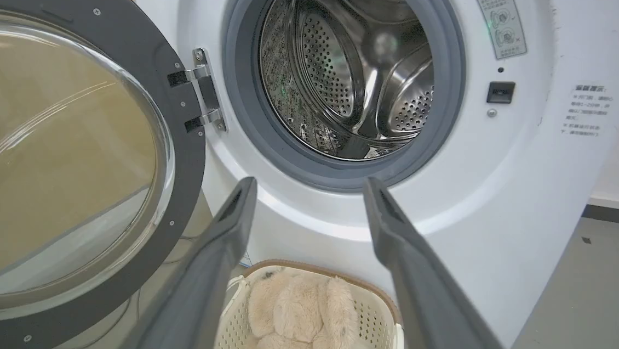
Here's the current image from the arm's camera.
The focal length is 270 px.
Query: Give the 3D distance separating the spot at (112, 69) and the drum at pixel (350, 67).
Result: 20.7 inches
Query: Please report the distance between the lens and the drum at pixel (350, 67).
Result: 27.0 inches
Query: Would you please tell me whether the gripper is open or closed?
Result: The gripper is open.
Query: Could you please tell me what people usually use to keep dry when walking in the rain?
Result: An umbrella or a raincoat
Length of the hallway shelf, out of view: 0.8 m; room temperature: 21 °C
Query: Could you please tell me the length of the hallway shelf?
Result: 0.8 m
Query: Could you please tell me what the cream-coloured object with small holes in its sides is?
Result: It is a basket.
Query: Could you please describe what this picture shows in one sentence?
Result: A gripper is in front of a white front-loading washing machine with its round door open, and a cream basket holding a fluffy beige item sits below.
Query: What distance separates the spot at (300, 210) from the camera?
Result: 19.5 inches
